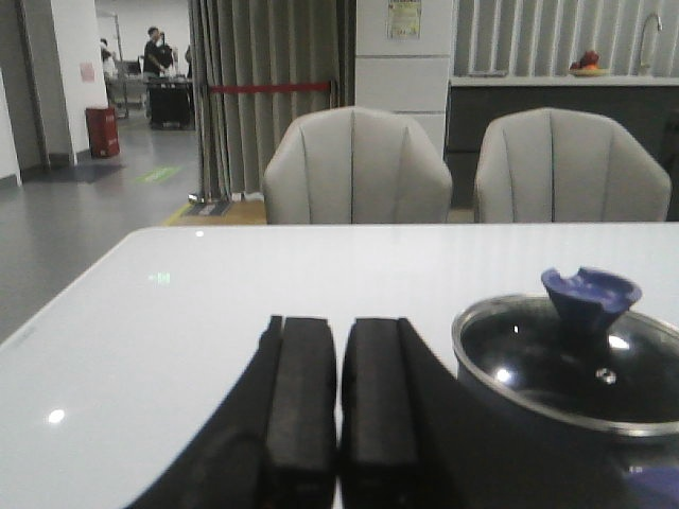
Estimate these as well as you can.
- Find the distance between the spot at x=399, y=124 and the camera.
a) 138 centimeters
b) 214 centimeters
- a
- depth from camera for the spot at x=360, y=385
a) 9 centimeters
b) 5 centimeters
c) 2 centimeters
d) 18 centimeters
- a
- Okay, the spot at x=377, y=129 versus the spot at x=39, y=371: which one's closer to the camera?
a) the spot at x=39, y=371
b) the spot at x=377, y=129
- a
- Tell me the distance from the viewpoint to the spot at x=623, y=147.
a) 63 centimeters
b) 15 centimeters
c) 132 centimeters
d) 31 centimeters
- c
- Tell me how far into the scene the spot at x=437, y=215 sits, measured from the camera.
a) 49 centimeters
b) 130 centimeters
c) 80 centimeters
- b
